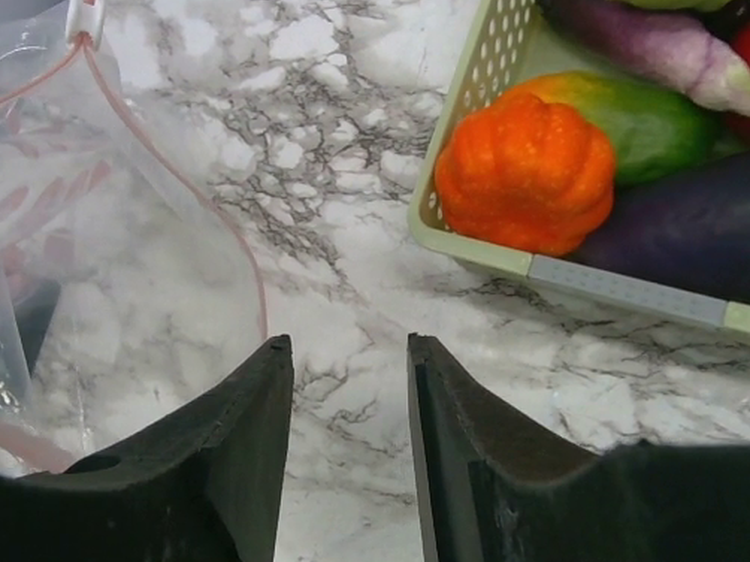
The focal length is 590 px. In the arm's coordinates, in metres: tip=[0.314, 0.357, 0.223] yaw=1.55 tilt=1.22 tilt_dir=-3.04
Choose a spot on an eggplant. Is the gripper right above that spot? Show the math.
Eggplant: at (747, 226)
Going straight down, the gripper lands at: (487, 419)
Gap right in the picture ≈ 0.129 m
Gap up in the picture ≈ 0.069 m
Picture right, in the arm's axes = (cos(yaw), sin(yaw)) = (cos(1.55), sin(1.55)) = (0.021, 1.000)
Picture up, in the arm's axes = (-sin(yaw), cos(yaw)) = (-1.000, 0.021)
Move = gap right × picture right + gap up × picture up = 0.129 × (0.021, 1.000) + 0.069 × (-1.000, 0.021) = (-0.066, 0.130) m
Goal = tip + move = (0.314, 0.357) + (-0.066, 0.130) = (0.248, 0.487) m
Distance to move = √((-0.066)² + 0.130²) = 0.146 m
Lined up (within 0.02 m)? 0.146 ≥ 0.02, so no
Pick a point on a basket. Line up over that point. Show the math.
Basket: at (511, 47)
Going straight down, the gripper lands at: (487, 419)
Gap right in the picture ≈ 0.038 m
Gap up in the picture ≈ 0.215 m
Picture right, in the arm's axes = (cos(yaw), sin(yaw)) = (cos(1.55), sin(1.55)) = (0.021, 1.000)
Picture up, in the arm's axes = (-sin(yaw), cos(yaw)) = (-1.000, 0.021)
Move = gap right × picture right + gap up × picture up = 0.038 × (0.021, 1.000) + 0.215 × (-1.000, 0.021) = (-0.214, 0.043) m
Goal = tip + move = (0.314, 0.357) + (-0.214, 0.043) = (0.100, 0.400) m
Distance to move = √((-0.214)² + 0.043²) = 0.218 m
Lined up before the move (within 0.02 m)? 0.218 ≥ 0.02, so no
